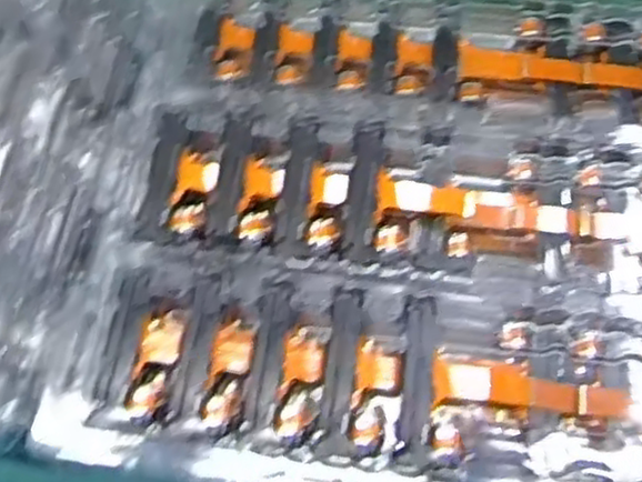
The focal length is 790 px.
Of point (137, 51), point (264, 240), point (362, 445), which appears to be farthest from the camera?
point (137, 51)

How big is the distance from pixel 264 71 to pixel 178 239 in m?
0.10

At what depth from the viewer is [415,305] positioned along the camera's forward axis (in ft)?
1.17

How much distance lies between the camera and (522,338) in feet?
1.23

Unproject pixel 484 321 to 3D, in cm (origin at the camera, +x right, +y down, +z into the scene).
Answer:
(7.8, 3.8, 37.7)

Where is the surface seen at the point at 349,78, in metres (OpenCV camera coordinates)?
(0.015, -0.087, 0.412)

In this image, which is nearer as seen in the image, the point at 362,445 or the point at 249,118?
the point at 362,445

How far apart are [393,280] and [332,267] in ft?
0.10

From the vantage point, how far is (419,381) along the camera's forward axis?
349 millimetres

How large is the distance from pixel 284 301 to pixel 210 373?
45 millimetres

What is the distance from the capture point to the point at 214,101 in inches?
16.20

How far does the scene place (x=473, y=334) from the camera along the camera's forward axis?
0.38 m

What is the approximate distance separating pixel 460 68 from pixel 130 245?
0.19 m

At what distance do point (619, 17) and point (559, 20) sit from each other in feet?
0.10

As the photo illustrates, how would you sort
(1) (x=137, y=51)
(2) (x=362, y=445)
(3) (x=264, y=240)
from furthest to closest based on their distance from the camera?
1. (1) (x=137, y=51)
2. (3) (x=264, y=240)
3. (2) (x=362, y=445)

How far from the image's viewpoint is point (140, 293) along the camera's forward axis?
0.37 metres

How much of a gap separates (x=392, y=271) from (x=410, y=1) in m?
0.16

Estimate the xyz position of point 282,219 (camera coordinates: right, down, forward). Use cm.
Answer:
(-1.8, -1.1, 37.9)

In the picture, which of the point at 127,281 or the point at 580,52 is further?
the point at 580,52

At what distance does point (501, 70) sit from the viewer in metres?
0.41

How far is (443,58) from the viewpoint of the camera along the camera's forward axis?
41.9cm

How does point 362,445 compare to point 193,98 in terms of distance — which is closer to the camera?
point 362,445

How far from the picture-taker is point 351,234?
372 mm
